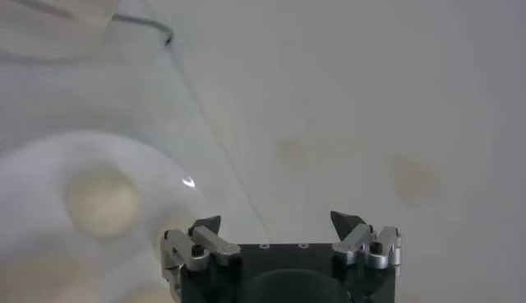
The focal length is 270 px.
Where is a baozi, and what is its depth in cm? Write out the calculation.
Location: (103, 202)
Edges: (70, 218), (134, 187)
Size in pixels = √((134 - 70)² + (218 - 187)²) = 71 px
Physical size ≈ 9.5 cm
Distance from the camera = focal length × physical size / size in pixels = 270 × 9.5 / 71 = 36.1 cm
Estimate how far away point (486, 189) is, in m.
0.48
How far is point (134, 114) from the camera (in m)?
0.50
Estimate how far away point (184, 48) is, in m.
0.62
